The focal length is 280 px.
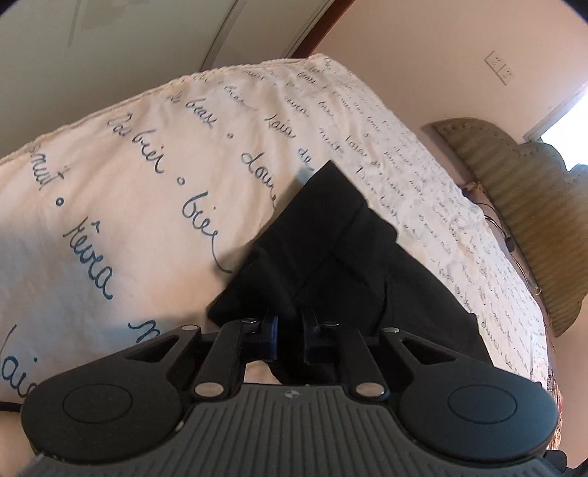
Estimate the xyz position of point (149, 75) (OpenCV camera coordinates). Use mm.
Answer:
(-337, -408, 494)

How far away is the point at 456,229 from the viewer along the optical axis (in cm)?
43.8

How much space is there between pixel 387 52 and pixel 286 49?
501 mm

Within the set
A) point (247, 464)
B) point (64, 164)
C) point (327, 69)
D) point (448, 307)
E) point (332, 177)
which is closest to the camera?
point (247, 464)

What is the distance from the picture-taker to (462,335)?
0.818 ft

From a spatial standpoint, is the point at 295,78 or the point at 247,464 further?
the point at 295,78

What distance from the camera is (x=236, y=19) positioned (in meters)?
0.553

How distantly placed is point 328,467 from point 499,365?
0.482 meters

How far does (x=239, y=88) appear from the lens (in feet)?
0.815

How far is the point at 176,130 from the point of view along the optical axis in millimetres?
168

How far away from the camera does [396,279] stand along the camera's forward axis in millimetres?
226

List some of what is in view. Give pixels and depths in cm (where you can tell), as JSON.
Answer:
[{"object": "pants", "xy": [353, 257], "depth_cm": 18.6}, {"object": "bed cover", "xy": [129, 184], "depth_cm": 12.9}, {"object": "wall socket", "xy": [500, 68]}, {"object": "bright window", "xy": [566, 121]}, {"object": "padded olive headboard", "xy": [533, 206]}]

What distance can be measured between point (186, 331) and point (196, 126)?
0.152m

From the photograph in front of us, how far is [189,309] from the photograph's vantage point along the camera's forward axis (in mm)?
130

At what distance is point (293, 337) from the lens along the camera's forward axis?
0.132 metres

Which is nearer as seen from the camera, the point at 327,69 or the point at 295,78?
the point at 295,78

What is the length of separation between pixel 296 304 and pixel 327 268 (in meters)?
0.038

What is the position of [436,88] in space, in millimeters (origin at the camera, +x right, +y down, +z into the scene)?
(725, -785, 1053)
